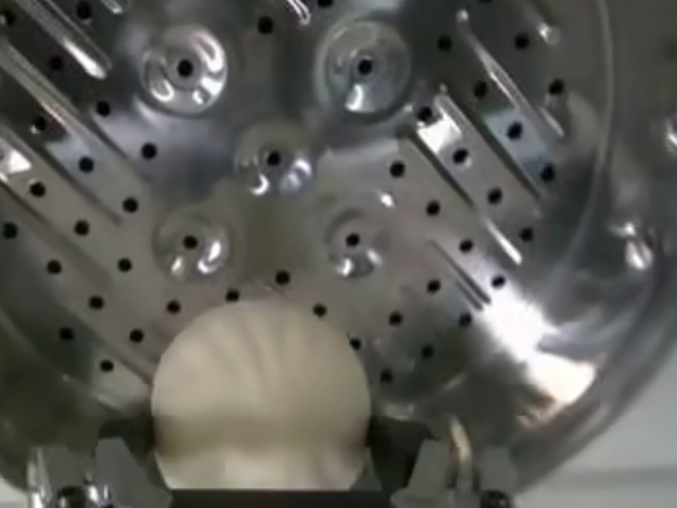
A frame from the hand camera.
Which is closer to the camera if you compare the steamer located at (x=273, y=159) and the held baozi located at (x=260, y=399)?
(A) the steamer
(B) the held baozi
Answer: (B) the held baozi
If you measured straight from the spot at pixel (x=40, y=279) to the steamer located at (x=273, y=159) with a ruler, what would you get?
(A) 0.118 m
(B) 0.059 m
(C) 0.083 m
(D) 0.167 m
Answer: (A) 0.118 m
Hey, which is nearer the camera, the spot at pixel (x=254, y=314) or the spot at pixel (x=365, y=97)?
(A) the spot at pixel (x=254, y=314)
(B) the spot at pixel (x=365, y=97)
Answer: (A) the spot at pixel (x=254, y=314)
